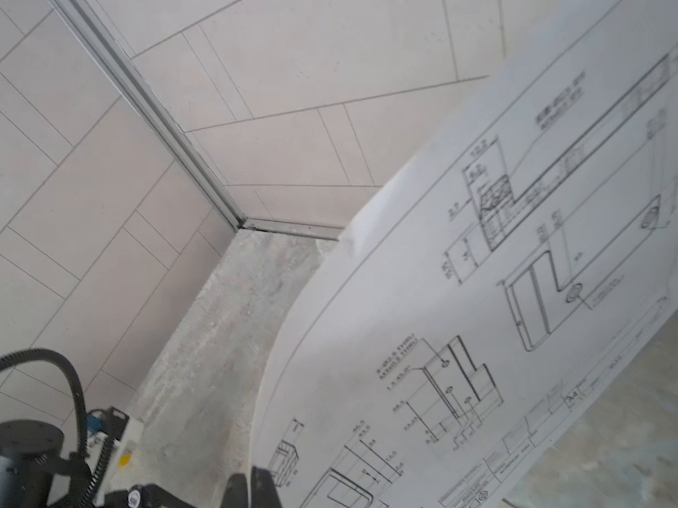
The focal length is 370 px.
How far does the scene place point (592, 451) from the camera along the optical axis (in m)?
0.35

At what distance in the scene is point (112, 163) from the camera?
570 millimetres

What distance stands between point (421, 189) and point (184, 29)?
1.609ft

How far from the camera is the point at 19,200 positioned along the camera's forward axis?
1.545ft

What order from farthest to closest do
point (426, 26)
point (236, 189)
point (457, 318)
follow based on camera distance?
point (236, 189), point (426, 26), point (457, 318)

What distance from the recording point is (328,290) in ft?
0.31

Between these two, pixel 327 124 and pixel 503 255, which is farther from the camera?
pixel 327 124

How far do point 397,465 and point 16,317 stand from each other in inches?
24.45

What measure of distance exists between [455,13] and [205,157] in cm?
48.0

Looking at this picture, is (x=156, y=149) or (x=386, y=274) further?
(x=156, y=149)

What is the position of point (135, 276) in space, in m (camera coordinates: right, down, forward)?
(-0.379, 0.039, 0.626)

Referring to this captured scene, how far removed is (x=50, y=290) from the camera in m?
0.51

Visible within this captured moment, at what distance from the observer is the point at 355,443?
0.12 metres

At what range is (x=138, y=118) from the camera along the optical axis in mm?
598

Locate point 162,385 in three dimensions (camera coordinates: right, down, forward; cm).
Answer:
(-29.8, 21.0, 56.9)

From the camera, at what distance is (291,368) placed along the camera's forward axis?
0.314 feet

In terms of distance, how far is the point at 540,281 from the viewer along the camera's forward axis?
15.1 centimetres

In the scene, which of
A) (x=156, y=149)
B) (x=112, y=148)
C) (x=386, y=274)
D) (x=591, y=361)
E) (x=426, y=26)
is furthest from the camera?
(x=156, y=149)

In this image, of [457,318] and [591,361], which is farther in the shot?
[591,361]

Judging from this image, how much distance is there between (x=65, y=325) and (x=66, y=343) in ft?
0.10

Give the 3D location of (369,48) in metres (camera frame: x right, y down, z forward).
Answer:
(0.024, -0.184, 0.383)

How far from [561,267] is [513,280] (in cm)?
2.6

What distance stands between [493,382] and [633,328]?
11.0cm
